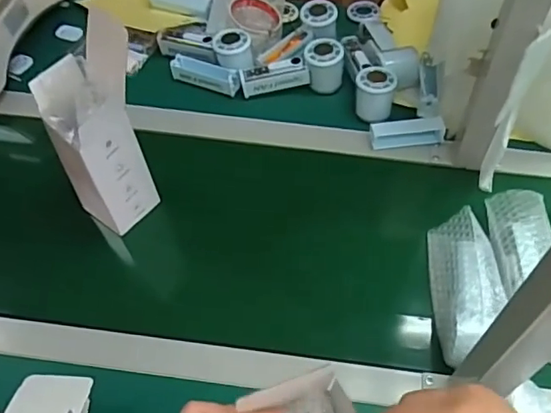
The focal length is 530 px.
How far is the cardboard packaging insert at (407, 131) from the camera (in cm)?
73.9
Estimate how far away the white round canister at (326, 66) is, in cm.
78.4
